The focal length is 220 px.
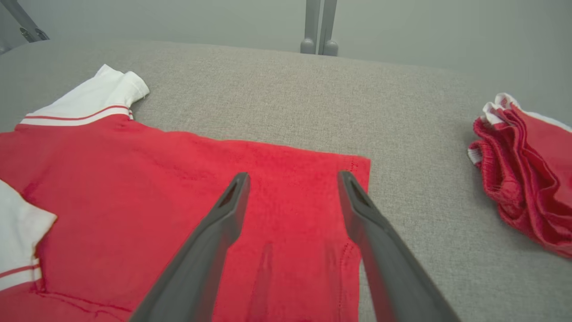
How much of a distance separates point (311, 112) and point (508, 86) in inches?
13.07

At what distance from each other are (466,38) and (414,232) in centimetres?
62.3

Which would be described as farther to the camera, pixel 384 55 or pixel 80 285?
pixel 384 55

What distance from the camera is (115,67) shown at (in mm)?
343

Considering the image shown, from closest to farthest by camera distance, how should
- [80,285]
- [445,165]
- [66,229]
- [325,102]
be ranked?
[80,285] < [66,229] < [445,165] < [325,102]

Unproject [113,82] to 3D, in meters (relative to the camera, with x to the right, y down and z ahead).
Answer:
(-0.241, -0.109, 0.302)

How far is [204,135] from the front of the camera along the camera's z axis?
0.255 metres

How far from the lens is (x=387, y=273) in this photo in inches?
2.46

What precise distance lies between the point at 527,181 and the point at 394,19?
536 mm

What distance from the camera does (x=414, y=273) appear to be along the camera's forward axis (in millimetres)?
60

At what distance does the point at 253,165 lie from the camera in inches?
8.77

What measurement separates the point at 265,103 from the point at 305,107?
0.053m

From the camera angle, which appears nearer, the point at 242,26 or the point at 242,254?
the point at 242,254

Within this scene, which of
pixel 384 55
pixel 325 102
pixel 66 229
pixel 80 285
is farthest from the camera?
pixel 384 55

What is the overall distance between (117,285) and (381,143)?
287mm

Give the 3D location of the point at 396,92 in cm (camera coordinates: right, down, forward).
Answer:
(15.8, -9.6, 31.0)

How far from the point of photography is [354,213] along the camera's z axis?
0.083 meters

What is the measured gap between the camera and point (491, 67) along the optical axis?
584 millimetres

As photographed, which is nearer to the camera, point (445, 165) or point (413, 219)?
point (413, 219)

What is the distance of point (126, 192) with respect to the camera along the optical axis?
213 millimetres

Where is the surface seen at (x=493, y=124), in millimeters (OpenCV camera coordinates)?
(216, -36, 220)

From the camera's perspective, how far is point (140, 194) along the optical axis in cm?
21.0

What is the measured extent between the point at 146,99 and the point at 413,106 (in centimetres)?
35.8
